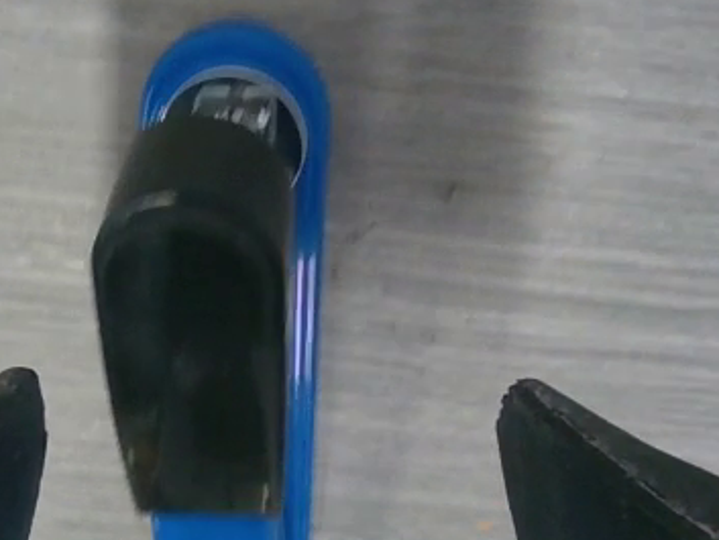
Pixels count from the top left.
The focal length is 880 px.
Please report the distance between the lens and point (202,233). Roughly is fine. 113 mm
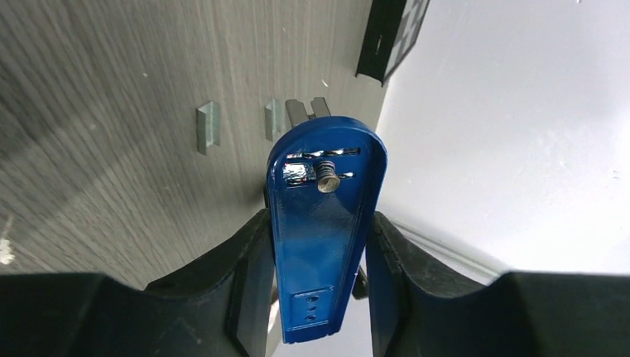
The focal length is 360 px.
Please report the distance between the lens and point (151,66). Roughly is fine. 152 mm
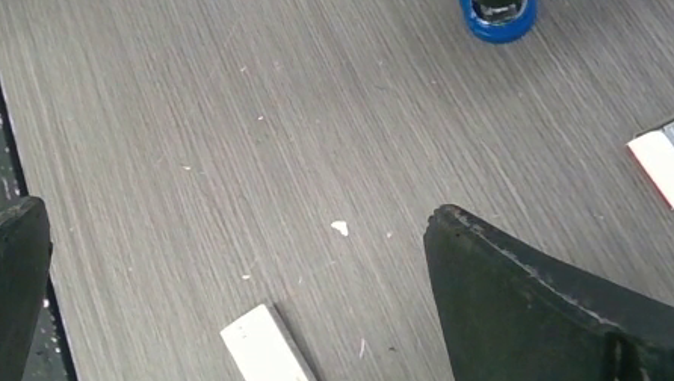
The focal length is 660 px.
Please report the distance between the lens and point (192,24). Roughly is fine. 415 mm
